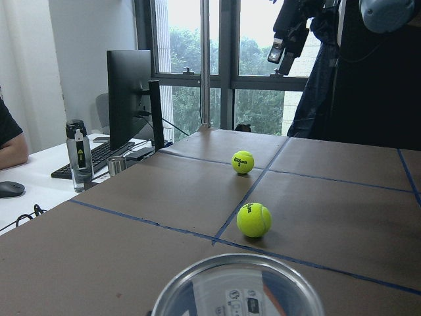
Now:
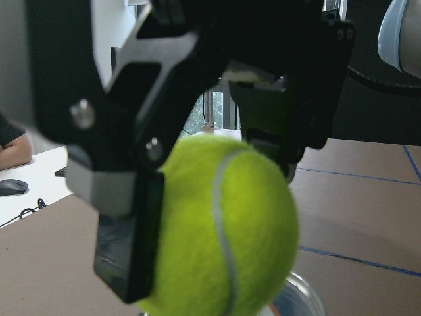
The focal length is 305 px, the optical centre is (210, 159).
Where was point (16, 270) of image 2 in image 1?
[13, 282]
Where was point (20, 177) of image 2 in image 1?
[16, 178]
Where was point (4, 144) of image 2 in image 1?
[2, 143]
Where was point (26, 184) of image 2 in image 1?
[22, 186]
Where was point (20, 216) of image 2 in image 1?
[16, 223]
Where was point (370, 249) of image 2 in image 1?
[360, 262]
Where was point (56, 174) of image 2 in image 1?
[52, 176]
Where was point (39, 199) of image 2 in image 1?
[35, 205]
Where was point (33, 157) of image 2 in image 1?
[30, 156]
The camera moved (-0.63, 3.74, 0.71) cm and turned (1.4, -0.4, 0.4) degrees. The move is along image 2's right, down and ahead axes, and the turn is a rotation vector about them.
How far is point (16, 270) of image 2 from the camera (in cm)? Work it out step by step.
In image 1: (13, 282)
Lens distortion: small
With the camera's turn undone = (13, 282) rotated by (-1.4, 0.4, -0.4) degrees = (15, 292)
Disparity in y = 292 - 270 = 22 px
Pixels from centre = 292 - 159 = 133 px
Depth = (focal length * move down - pixels from centre * move ahead) / disparity = (305 * 3.74 - 133 * 0.71) / 22 = (1140.7 - 94.43) / 22 = 1046.27 / 22 = 47.6 cm
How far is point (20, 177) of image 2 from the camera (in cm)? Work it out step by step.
In image 1: (16, 178)
Lens distortion: small
With the camera's turn undone = (16, 178) rotated by (-1.4, 0.4, -0.4) degrees = (19, 187)
Disparity in y = 187 - 177 = 10 px
Pixels from centre = 187 - 159 = 28 px
Depth = (focal length * move down - pixels from centre * move ahead) / disparity = (305 * 3.74 - 28 * 0.71) / 10 = (1140.7 - 19.88) / 10 = 1120.82 / 10 = 112.1 cm
